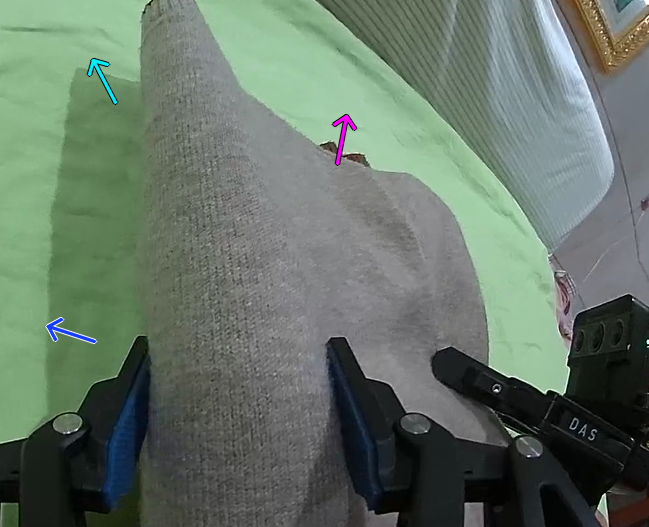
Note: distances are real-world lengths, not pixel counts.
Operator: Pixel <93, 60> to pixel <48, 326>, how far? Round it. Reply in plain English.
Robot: Approximately 15cm.
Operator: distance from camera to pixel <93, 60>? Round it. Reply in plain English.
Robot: Estimated at 17cm.
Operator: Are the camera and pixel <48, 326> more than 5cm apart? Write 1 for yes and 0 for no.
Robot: 1
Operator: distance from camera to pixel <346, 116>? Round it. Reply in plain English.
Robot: Pixel <346, 116> sits about 37cm away.
